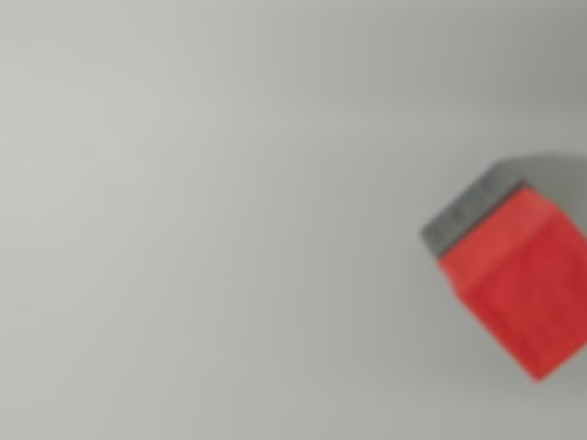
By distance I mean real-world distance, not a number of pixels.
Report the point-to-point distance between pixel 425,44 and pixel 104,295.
They're about 21.1 centimetres apart.
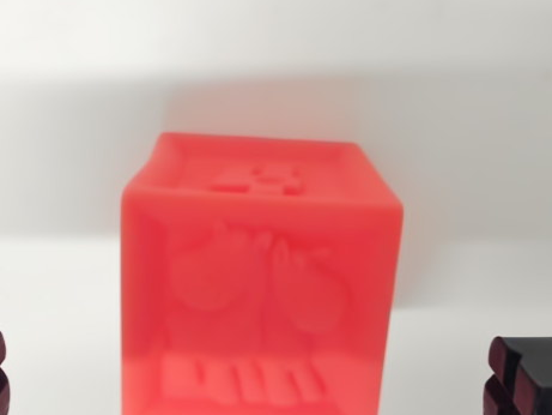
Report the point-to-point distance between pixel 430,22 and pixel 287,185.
They're about 5.9 centimetres apart.
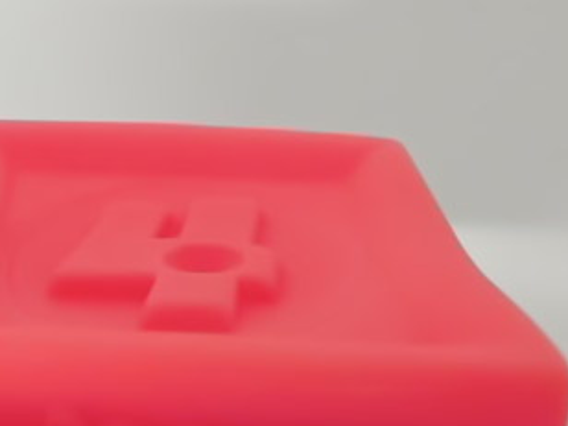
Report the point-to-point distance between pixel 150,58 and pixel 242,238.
They're about 11.8 centimetres apart.
